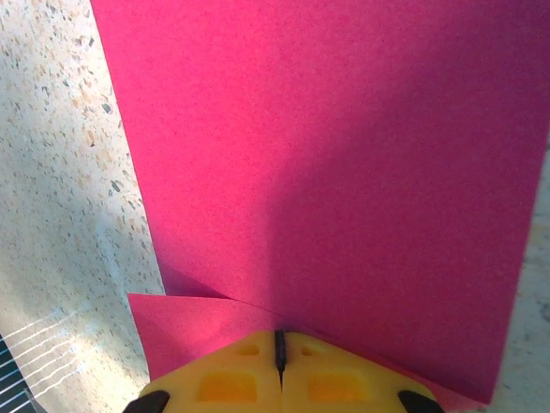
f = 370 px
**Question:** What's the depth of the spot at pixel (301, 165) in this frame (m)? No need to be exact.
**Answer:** 0.07 m.

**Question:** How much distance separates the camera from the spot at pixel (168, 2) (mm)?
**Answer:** 77 mm.

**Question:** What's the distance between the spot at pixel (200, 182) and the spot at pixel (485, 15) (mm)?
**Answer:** 67 mm.

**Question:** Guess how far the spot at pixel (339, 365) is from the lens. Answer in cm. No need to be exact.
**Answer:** 7 cm.

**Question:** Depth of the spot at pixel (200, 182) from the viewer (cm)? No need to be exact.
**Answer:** 9 cm.

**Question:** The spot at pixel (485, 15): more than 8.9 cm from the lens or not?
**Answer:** No.

